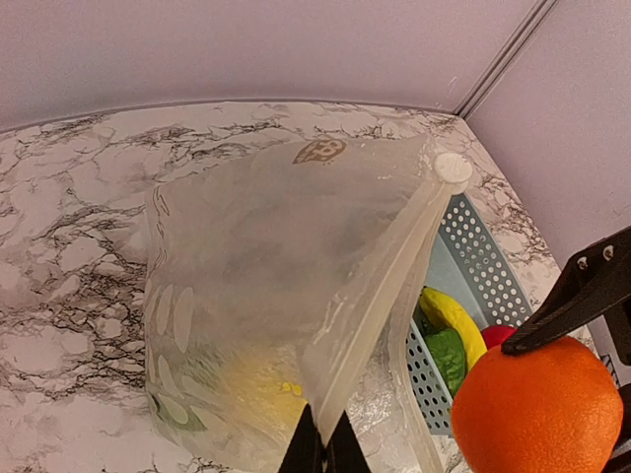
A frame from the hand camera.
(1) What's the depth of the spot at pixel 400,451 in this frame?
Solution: About 31.9 cm.
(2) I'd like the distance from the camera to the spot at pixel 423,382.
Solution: About 31.4 cm.
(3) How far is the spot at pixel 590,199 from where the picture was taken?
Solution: About 56.2 cm.
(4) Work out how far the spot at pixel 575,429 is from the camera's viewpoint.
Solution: About 7.4 cm.
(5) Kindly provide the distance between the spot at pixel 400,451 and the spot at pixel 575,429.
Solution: About 30.3 cm.
